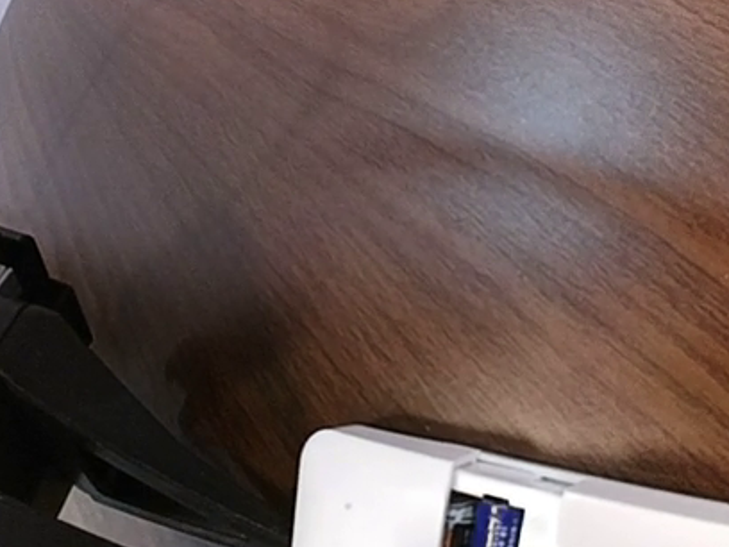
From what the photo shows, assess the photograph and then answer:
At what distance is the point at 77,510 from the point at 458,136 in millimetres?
197

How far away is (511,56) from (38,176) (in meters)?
0.251

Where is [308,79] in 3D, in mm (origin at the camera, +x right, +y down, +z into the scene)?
(-15, -51, 154)

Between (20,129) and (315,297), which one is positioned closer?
(315,297)

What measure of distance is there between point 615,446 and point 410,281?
0.053m

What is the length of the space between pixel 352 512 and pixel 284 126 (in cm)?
9.9

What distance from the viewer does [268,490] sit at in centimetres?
14.2

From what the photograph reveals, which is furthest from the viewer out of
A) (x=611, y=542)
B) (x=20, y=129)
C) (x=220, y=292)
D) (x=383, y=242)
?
(x=20, y=129)

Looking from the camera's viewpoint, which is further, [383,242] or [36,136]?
[36,136]

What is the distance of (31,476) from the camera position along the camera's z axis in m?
0.135

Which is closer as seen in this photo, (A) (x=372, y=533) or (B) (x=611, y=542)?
(B) (x=611, y=542)

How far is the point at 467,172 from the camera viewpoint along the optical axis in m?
0.120

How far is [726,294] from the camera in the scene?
8.5 cm

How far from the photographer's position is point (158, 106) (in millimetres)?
203

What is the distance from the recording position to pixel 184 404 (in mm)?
168

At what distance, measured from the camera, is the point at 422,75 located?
0.428ft

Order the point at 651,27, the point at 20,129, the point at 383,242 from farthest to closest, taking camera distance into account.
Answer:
the point at 20,129 → the point at 383,242 → the point at 651,27

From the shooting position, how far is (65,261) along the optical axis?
0.236 metres

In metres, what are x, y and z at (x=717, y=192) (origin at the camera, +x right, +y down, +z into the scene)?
(0.058, -0.014, 0.088)

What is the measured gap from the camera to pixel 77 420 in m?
0.113

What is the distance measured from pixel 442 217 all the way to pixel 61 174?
20.7 cm

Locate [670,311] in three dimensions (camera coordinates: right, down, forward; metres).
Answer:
(0.050, 0.006, 0.091)

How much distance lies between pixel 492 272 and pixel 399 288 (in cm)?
2.1
